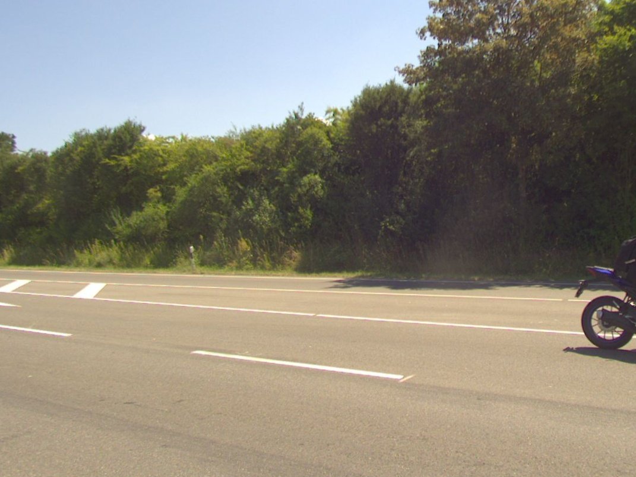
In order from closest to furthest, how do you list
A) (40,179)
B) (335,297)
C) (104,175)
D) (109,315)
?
(109,315)
(335,297)
(104,175)
(40,179)

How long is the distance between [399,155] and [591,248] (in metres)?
8.61

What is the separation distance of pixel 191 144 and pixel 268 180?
676cm

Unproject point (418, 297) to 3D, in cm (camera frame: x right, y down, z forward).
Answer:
(233, 133, 1352)

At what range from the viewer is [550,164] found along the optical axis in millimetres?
18248

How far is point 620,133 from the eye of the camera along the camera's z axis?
17.7 m

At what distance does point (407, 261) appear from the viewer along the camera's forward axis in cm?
2153

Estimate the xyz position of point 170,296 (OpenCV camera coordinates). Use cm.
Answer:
(-382, 147, 1624)

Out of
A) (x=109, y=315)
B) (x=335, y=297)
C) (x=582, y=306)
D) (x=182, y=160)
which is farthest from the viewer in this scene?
(x=182, y=160)

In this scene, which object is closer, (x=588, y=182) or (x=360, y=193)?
(x=588, y=182)

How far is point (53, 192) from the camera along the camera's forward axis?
39.0m

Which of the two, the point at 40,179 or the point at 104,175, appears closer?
the point at 104,175

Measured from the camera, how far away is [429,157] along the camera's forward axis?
2127 cm

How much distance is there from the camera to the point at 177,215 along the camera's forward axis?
3021 cm

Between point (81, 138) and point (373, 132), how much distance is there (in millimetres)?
24228

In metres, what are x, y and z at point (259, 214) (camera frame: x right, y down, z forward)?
(-2.58, -1.05, 27.51)

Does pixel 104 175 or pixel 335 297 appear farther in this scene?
pixel 104 175

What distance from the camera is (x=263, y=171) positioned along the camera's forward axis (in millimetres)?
28759

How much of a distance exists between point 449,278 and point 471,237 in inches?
89.7

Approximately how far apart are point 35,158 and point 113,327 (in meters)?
35.6

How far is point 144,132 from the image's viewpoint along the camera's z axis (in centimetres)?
3775

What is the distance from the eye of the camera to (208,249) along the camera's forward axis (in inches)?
1148

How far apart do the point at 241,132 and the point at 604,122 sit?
22.6m
